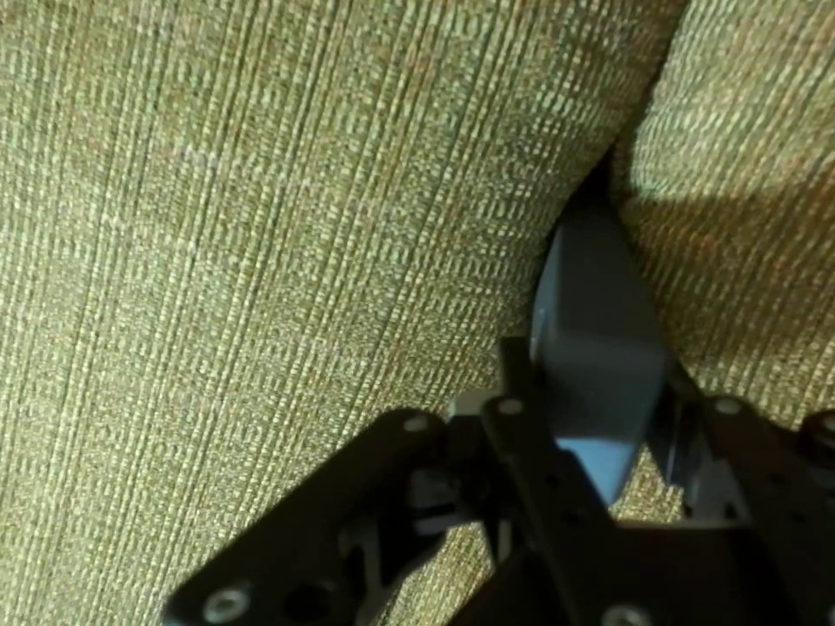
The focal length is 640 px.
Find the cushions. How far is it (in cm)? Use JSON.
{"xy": [275, 226], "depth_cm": 19.6}
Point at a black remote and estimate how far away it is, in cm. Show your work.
Pixel: (602, 299)
Edges: (543, 371), (659, 329)
Span in pixels = sqrt((659 - 543)^2 + (371 - 329)^2) = 123 px
Actual span: about 2.9 cm
Depth = focal length * actual span / span in pixels = 640 * 2.9 / 123 = 15.1 cm
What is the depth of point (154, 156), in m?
0.191
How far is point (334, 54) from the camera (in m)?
0.179
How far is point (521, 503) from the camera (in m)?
0.092
